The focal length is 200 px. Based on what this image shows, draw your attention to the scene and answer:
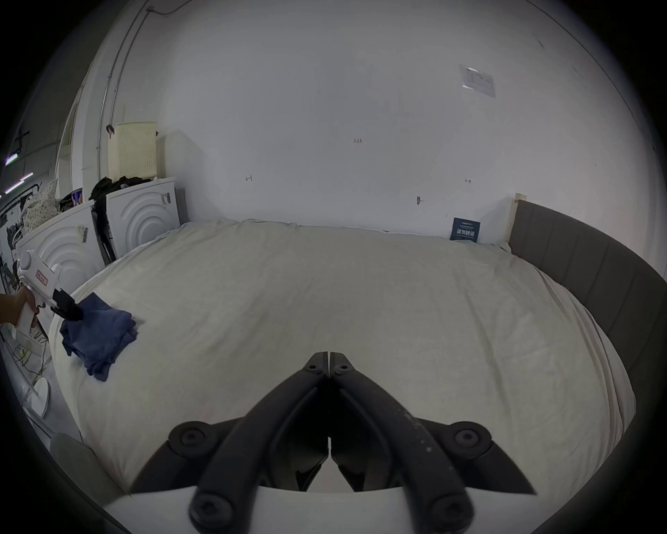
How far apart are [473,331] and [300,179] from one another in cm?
103.8

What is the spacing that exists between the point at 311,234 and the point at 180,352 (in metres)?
0.70

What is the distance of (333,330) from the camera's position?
1.184ft

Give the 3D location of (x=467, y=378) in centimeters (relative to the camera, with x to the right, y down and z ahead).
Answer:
(22.5, 18.6, 24.9)

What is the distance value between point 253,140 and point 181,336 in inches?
43.85

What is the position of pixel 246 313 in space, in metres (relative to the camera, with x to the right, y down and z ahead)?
(-0.183, 0.097, 0.385)

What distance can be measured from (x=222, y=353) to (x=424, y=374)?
343mm

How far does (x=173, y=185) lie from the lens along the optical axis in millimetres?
1018

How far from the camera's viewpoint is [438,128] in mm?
768

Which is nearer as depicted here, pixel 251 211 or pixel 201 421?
pixel 201 421

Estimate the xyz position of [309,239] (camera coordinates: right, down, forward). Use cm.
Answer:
(-9.7, -11.3, 81.1)

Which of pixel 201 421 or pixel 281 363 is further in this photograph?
pixel 281 363

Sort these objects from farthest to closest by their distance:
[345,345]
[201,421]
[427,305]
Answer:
[427,305] → [345,345] → [201,421]

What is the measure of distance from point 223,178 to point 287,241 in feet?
2.56

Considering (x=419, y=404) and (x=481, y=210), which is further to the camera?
(x=481, y=210)

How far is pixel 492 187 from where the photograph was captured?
2.699ft

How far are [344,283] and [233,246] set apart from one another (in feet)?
1.59

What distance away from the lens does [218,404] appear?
20.6 cm

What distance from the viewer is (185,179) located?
3.723 ft

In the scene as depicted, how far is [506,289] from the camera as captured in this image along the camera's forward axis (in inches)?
18.50

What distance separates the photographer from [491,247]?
848 mm

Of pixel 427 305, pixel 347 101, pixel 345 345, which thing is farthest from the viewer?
pixel 347 101

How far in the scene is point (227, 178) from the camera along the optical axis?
1087 millimetres
